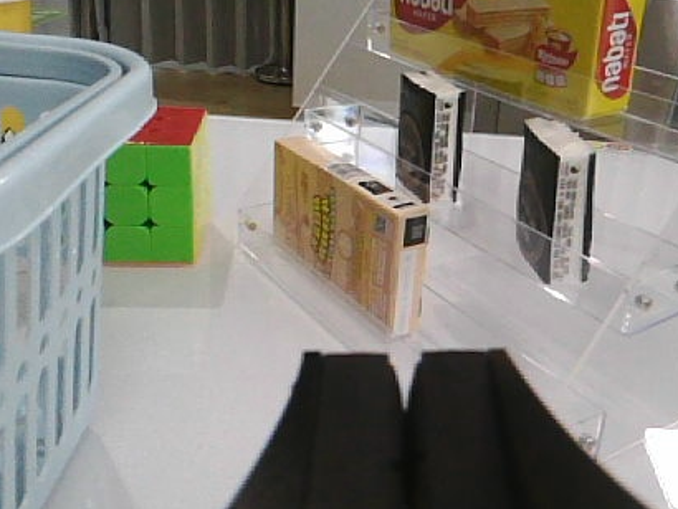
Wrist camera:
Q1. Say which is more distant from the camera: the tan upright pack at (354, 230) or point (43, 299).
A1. The tan upright pack at (354, 230)

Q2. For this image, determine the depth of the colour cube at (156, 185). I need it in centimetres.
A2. 55.9 cm

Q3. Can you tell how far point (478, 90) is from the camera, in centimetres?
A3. 51.9 cm

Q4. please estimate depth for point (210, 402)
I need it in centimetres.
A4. 45.0 cm

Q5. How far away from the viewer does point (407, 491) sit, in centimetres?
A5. 8.9 cm

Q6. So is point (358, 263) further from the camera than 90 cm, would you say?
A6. Nope

